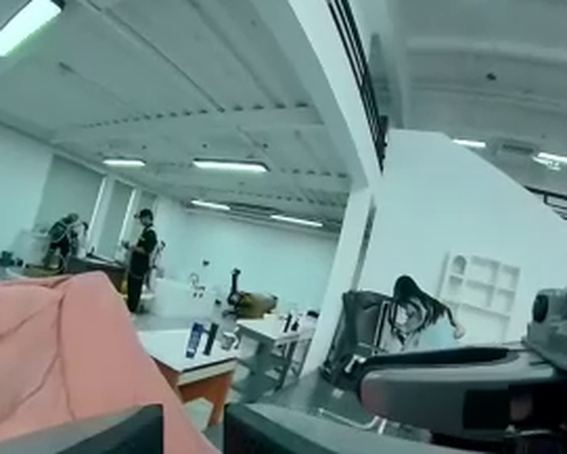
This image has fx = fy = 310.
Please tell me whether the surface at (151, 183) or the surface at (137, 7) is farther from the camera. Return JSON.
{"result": "surface at (151, 183)"}
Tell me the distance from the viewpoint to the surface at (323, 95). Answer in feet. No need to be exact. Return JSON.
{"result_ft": 8}
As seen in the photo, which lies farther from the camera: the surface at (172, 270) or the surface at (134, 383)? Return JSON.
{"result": "surface at (172, 270)"}
